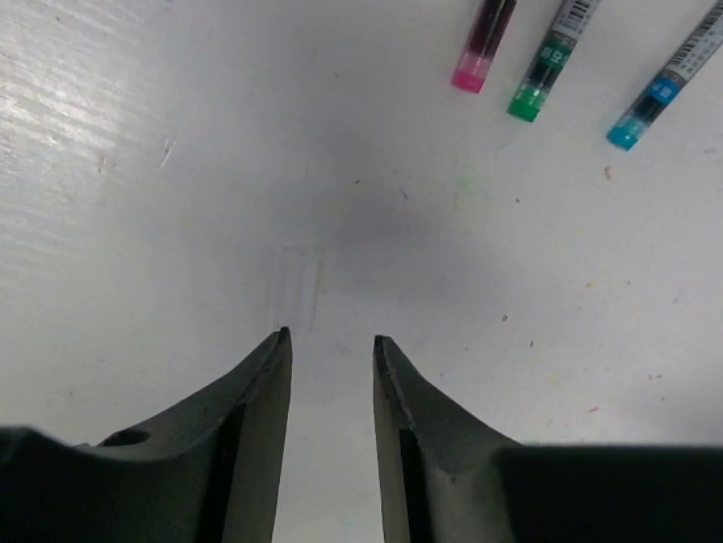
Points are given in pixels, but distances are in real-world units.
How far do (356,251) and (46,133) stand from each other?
0.110m

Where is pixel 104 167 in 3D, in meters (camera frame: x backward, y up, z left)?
(-0.162, 0.033, 0.082)

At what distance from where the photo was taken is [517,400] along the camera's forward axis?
27.2 cm

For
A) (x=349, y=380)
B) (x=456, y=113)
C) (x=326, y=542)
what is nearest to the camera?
(x=456, y=113)

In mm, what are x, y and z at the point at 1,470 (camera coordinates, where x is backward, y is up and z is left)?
(-32, -13, 23)

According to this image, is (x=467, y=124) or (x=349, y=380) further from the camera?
(x=349, y=380)

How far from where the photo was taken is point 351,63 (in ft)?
0.542

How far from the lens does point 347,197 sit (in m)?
0.189

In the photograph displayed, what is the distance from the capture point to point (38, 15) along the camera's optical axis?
138mm

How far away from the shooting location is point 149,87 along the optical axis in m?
0.154

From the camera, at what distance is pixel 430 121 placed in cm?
18.1

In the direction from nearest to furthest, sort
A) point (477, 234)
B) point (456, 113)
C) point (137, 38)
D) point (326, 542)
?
point (137, 38) < point (456, 113) < point (477, 234) < point (326, 542)

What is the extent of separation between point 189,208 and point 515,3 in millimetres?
124

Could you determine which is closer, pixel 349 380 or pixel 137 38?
pixel 137 38

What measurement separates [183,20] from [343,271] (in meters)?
0.102

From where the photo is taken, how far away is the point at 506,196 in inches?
8.06

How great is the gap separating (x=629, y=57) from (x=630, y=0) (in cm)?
1.9

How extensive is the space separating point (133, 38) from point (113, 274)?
0.079 meters

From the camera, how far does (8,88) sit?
0.474 ft

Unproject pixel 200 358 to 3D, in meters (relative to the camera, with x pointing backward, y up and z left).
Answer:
(-0.208, -0.036, 0.066)

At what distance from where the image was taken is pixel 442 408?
0.092 m

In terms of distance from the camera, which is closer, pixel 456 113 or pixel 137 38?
pixel 137 38
